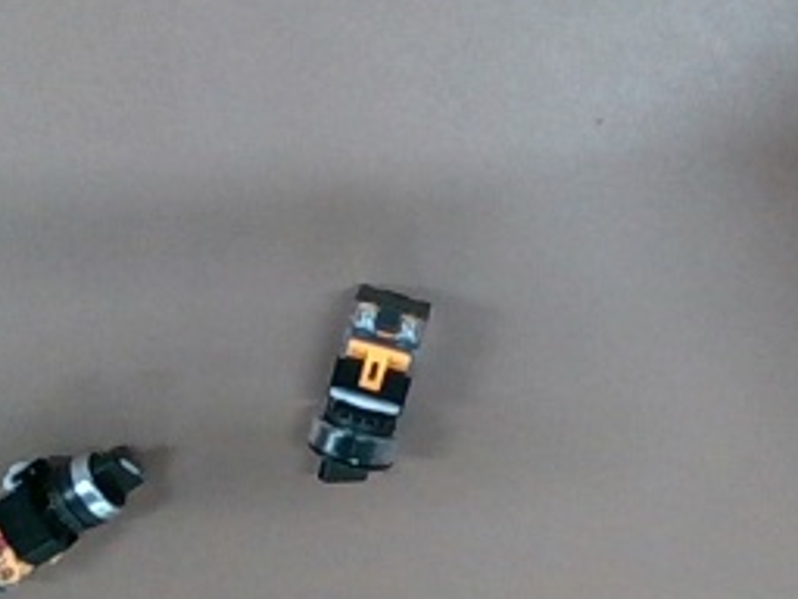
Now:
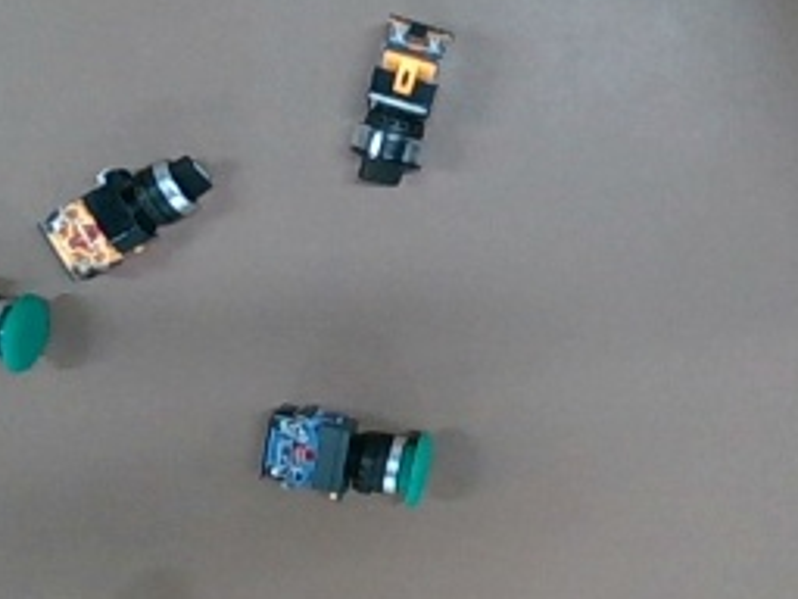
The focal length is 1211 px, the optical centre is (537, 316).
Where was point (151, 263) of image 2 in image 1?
[70, 566]
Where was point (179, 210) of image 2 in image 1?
[101, 516]
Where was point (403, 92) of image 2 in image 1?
[371, 386]
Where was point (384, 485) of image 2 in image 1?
out of view
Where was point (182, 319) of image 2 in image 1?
out of view
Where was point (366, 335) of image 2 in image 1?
out of view
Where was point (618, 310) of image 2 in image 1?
out of view
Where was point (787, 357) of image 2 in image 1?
out of view
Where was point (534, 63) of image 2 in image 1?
[526, 334]
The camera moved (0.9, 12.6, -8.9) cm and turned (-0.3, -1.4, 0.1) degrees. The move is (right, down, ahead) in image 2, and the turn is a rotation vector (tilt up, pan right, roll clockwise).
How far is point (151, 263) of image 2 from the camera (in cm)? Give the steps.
Match in image 1: (70, 566)
Lens distortion: small
Without the rotation = (70, 566) rotated by (0.3, 1.4, -0.1) degrees = (105, 558)
Disparity in y = 558 - 263 = 295 px
Pixels from centre = 558 - 316 = 242 px
Depth = (focal length * move down - pixels from centre * move ahead) / disparity = (1211 * 12.6 - 242 * (-8.9)) / 295 = (15258.6 - (-2153.8)) / 295 = 17412.4 / 295 = 59.0 cm
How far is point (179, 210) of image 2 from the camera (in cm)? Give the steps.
Match in image 1: (101, 516)
Lens distortion: small
Without the rotation = (101, 516) rotated by (0.3, 1.4, -0.1) degrees = (135, 509)
Disparity in y = 509 - 210 = 299 px
Pixels from centre = 509 - 316 = 193 px
Depth = (focal length * move down - pixels from centre * move ahead) / disparity = (1211 * 12.6 - 193 * (-8.9)) / 299 = (15258.6 - (-1717.7)) / 299 = 16976.3 / 299 = 56.8 cm
